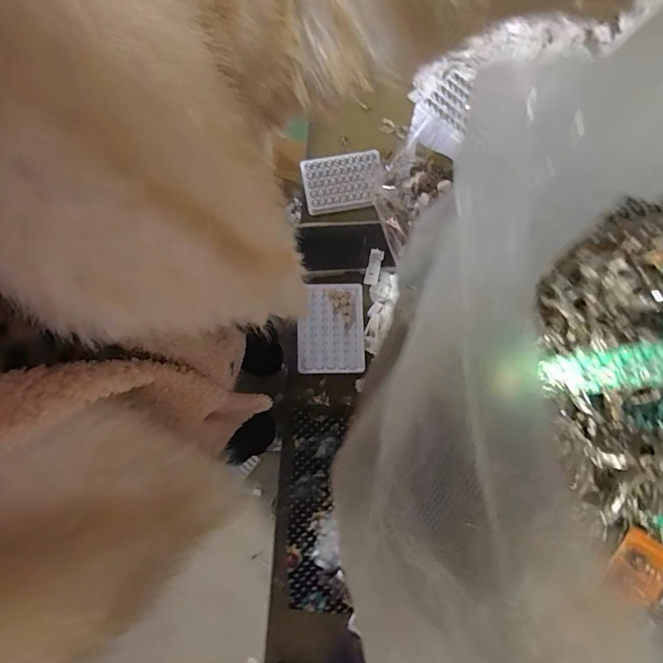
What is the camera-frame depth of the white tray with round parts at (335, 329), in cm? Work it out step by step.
Edge pixels: (331, 284), (331, 374)
True size parallel to the image plane ~ 13.3 cm
Apparent size = 374 - 284 = 90 px
Focal length ~ 430 px
Distance = focal length * true size / apparent size = 430 * 13.3 / 90 = 63.5 cm
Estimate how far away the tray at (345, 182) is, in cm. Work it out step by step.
Edge pixels: (301, 179), (381, 166)
True size parallel to the image plane ~ 12.9 cm
Apparent size = sqrt((381 - 301)**2 + (179 - 166)**2) = 81 px
Distance = focal length * true size / apparent size = 430 * 12.9 / 81 = 68.5 cm
